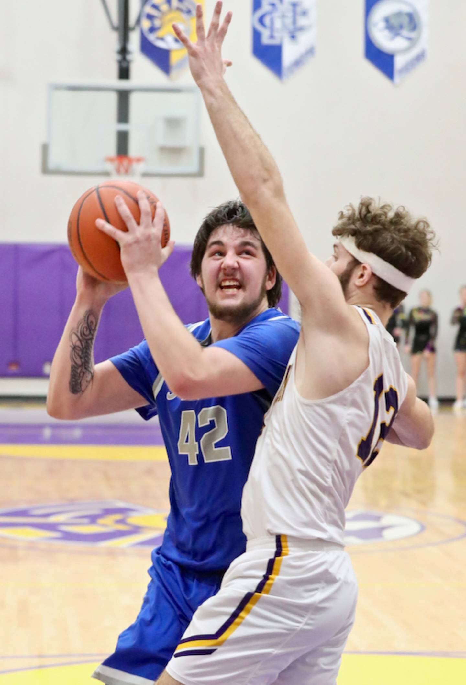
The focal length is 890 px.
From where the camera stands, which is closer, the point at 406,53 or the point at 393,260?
the point at 393,260

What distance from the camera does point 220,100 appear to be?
7.73ft

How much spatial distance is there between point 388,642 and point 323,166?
1362cm

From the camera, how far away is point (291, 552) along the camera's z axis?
230cm

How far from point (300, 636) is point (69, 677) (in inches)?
84.7

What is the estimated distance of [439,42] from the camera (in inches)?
687

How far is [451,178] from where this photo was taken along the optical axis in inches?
691

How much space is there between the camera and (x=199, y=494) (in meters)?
2.69

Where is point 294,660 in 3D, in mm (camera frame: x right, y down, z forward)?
(162, 841, 2363)

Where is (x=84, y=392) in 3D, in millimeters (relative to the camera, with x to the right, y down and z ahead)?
(-491, 166, 2955)

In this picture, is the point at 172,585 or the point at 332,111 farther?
the point at 332,111

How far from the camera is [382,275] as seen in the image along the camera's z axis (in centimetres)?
254

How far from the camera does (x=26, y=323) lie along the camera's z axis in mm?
16141

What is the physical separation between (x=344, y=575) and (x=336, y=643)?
0.20m

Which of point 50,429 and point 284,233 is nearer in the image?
point 284,233

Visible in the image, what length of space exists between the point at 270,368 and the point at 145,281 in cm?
43

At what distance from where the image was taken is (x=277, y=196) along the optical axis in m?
2.28

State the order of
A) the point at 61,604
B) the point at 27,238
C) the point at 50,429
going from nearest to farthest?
the point at 61,604, the point at 50,429, the point at 27,238

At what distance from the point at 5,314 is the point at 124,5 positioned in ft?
19.3

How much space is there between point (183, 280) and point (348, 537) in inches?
373

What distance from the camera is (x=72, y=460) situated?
33.1 feet

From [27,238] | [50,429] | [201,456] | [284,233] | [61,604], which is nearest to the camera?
[284,233]

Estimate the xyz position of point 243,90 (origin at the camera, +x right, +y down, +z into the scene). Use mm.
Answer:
(201, -4816, 17062)
